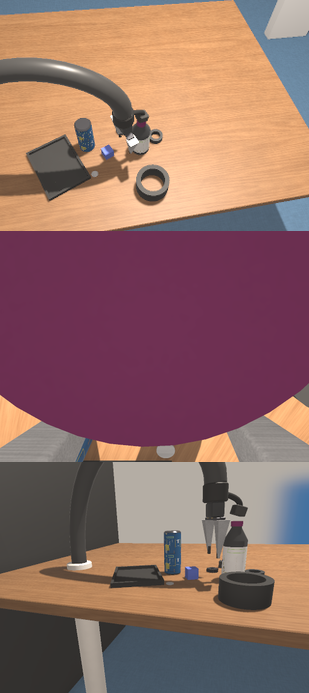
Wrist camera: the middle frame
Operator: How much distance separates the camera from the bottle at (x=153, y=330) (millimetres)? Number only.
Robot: 12
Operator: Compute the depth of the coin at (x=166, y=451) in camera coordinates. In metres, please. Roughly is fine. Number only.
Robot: 0.21
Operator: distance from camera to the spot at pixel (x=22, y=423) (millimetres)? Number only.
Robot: 208
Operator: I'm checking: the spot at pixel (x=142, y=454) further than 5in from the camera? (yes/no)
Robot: Yes.
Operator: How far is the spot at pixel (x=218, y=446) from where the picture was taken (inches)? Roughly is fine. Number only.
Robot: 8
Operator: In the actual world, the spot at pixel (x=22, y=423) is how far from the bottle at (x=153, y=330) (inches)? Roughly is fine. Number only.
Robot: 10
